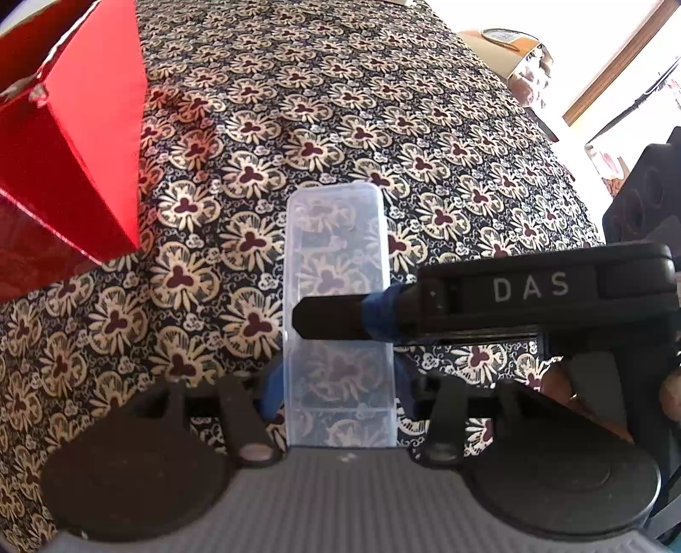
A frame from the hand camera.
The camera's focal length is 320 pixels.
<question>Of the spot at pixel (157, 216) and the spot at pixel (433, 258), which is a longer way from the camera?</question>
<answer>It would be the spot at pixel (433, 258).</answer>
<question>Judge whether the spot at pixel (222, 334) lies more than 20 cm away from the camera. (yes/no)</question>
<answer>no</answer>
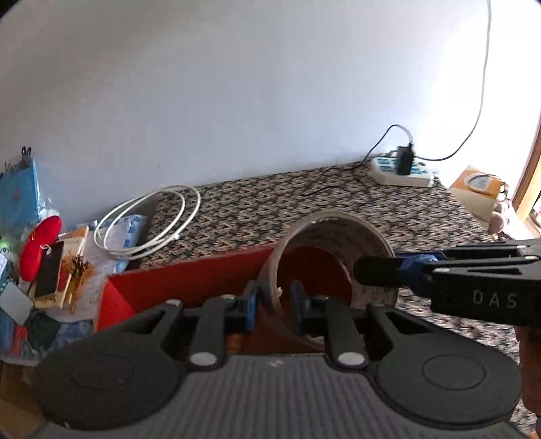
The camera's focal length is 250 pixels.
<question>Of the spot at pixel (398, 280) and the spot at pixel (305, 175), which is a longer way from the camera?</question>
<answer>It would be the spot at pixel (305, 175).</answer>
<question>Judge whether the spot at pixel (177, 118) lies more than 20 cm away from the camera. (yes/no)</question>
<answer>yes</answer>
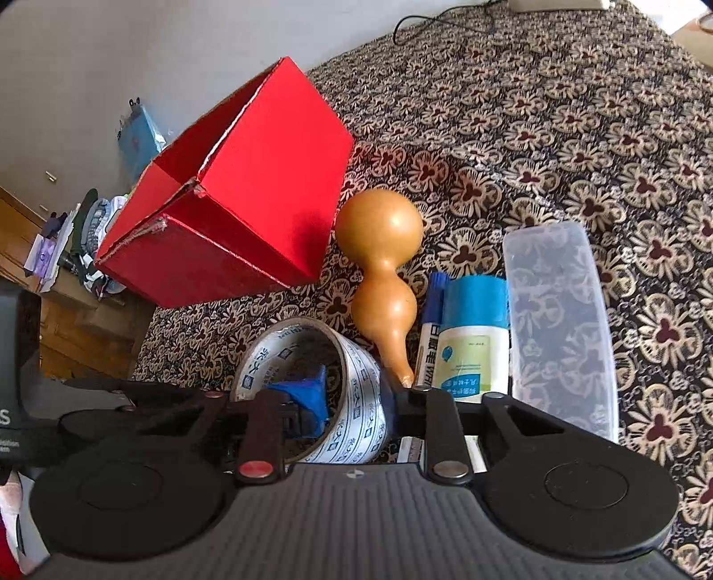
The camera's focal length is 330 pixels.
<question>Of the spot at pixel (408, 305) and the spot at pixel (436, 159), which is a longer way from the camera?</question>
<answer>It would be the spot at pixel (436, 159).</answer>
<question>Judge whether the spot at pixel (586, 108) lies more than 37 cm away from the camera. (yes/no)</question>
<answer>no</answer>
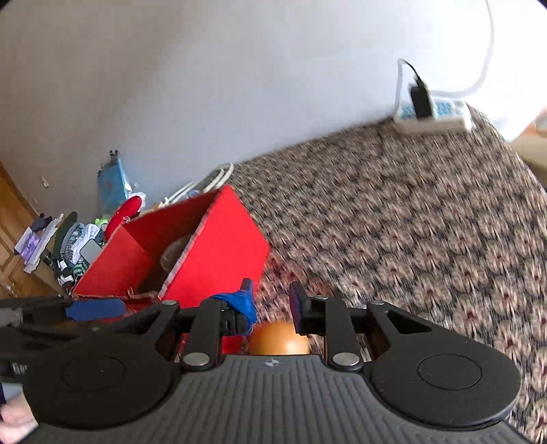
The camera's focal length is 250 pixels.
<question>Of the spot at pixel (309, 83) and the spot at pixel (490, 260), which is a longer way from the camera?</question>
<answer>It would be the spot at pixel (309, 83).</answer>
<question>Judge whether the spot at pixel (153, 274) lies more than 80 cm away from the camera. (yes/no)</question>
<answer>no</answer>
